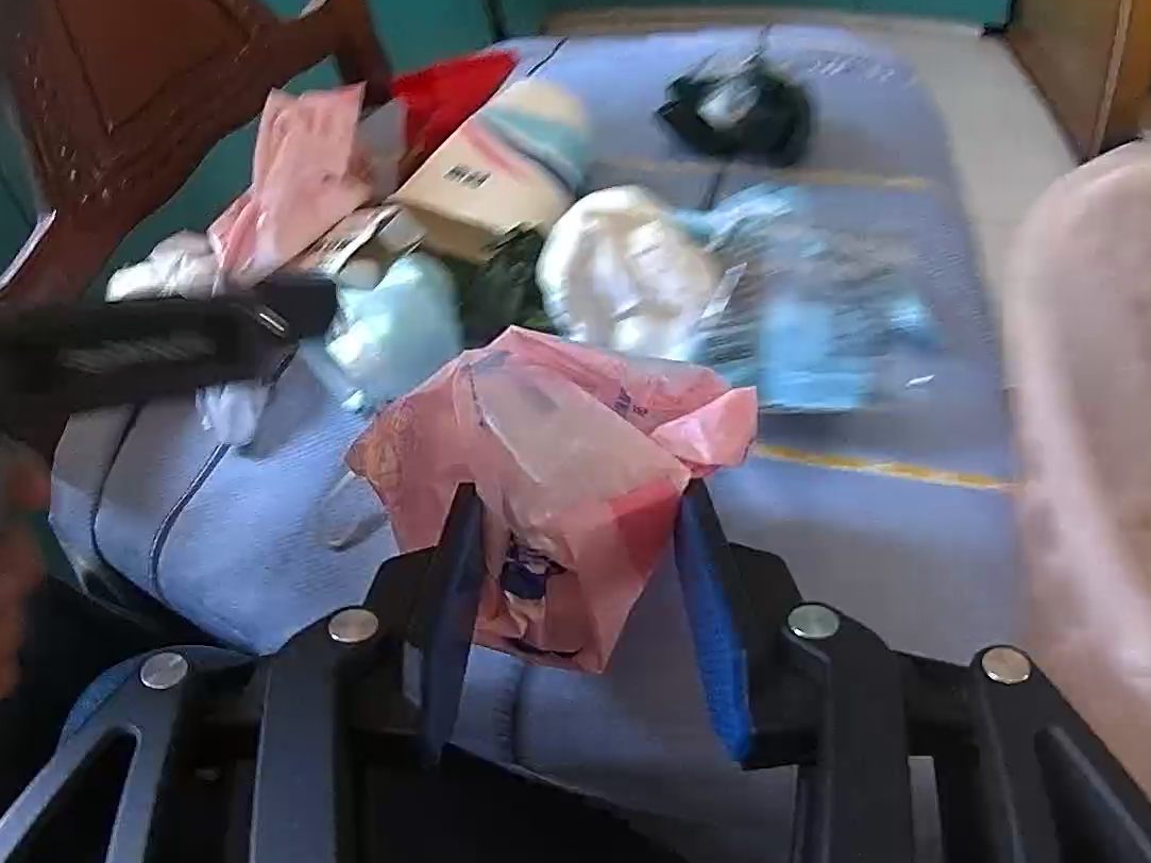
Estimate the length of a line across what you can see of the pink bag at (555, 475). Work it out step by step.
Real span ≈ 5.9 cm
Edges: (421, 386), (665, 548)
Span in pixels = √((665 − 421)² + (548 − 386)²) = 293 px
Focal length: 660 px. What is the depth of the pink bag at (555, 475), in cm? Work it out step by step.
Depth = focal length × real span ÷ span in pixels = 660 × 5.9 ÷ 293 = 13.3 cm
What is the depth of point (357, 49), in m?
0.441
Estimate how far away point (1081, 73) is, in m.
0.932
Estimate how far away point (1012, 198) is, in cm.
92.1
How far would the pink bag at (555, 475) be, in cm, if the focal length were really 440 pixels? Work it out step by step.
Depth = focal length × real span ÷ span in pixels = 440 × 5.9 ÷ 293 = 8.9 cm
